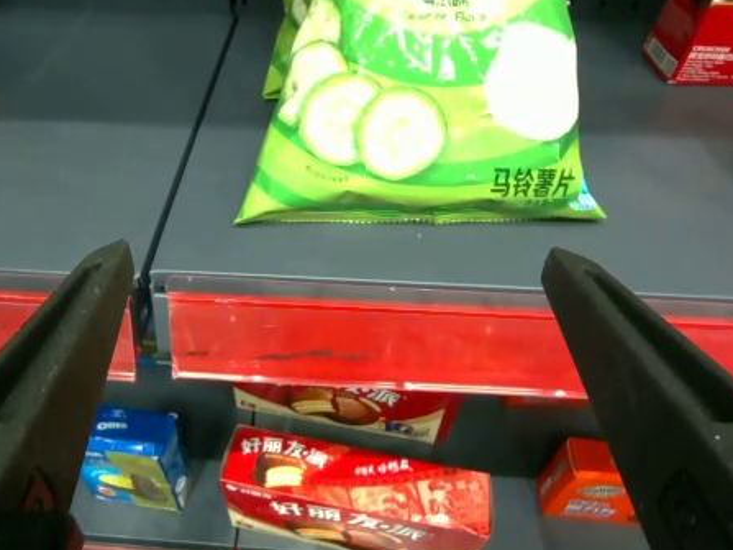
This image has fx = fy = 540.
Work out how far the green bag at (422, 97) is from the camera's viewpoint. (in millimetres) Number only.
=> 217
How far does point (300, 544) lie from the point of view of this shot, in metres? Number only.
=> 0.507
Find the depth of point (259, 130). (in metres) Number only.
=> 0.292
